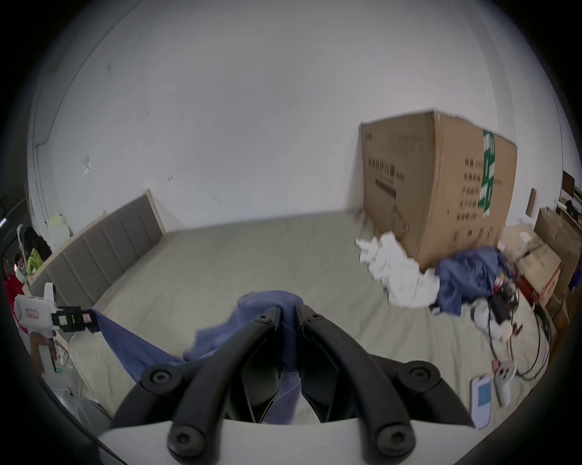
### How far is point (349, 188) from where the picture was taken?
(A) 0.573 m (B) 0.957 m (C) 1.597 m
(B) 0.957 m

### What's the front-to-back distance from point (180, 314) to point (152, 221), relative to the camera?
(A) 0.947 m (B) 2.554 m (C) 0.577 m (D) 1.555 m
(C) 0.577 m

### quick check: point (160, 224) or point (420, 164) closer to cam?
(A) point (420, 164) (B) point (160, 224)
(A) point (420, 164)

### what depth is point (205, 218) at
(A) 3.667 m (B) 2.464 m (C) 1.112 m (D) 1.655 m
(C) 1.112 m

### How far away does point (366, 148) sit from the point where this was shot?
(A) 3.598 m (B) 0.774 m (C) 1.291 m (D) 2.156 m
(B) 0.774 m

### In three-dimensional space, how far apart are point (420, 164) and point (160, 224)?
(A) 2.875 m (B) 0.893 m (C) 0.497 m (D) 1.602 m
(D) 1.602 m

